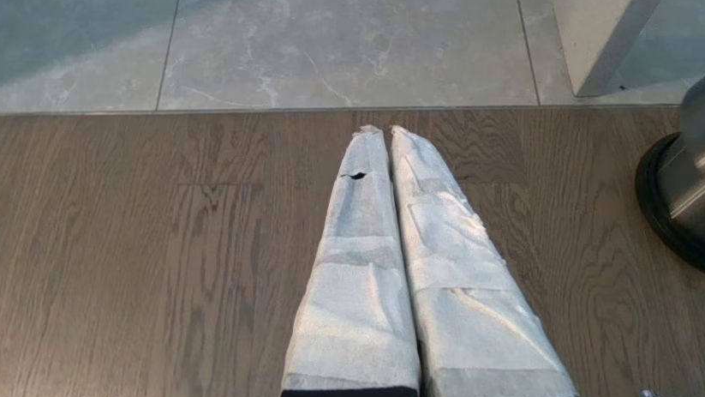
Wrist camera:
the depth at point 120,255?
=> About 76.5 cm.
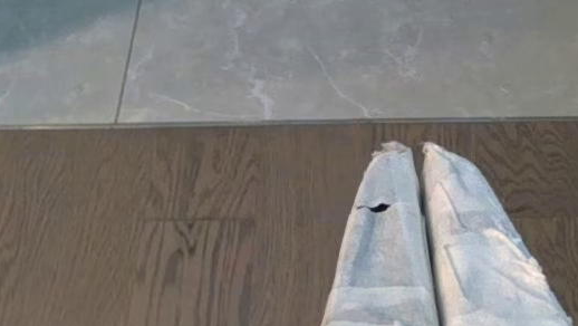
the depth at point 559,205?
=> About 79.3 cm.
